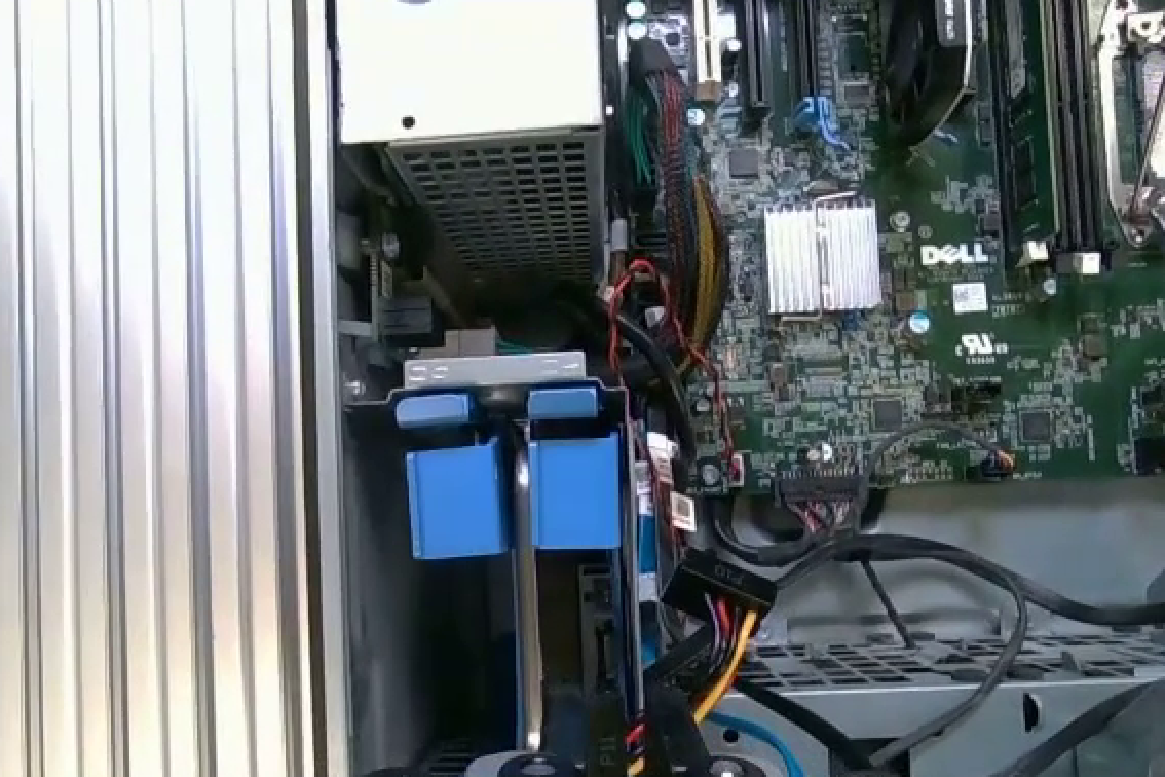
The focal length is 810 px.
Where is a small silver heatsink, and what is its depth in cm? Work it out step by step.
Position in the image: (824, 251)
Edges: (766, 261), (879, 254)
Apparent size = sqrt((879 - 766)**2 + (261 - 254)**2) = 113 px
Physical size ~ 4.5 cm
Distance from the camera = focal length * physical size / apparent size = 810 * 4.5 / 113 = 32.3 cm
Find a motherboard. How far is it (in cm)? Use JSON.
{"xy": [1071, 356], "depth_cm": 32.3}
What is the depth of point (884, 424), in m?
0.325
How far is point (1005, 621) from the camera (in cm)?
32.8
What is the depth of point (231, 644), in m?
0.365
